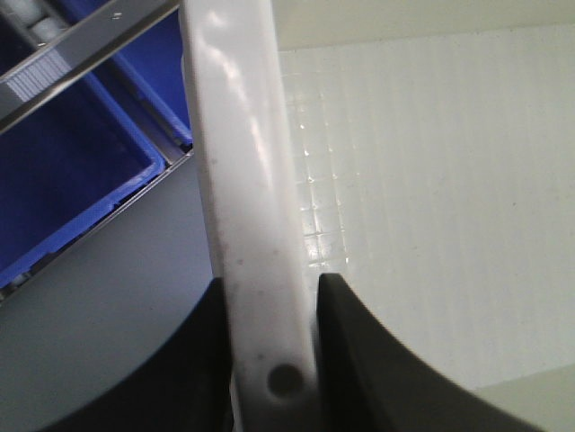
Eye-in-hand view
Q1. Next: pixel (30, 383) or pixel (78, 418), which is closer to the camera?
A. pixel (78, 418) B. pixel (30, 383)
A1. A

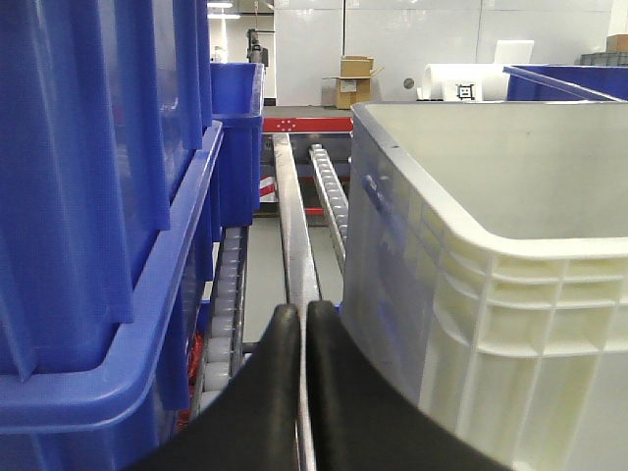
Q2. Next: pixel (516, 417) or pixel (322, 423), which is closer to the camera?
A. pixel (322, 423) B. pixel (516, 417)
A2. A

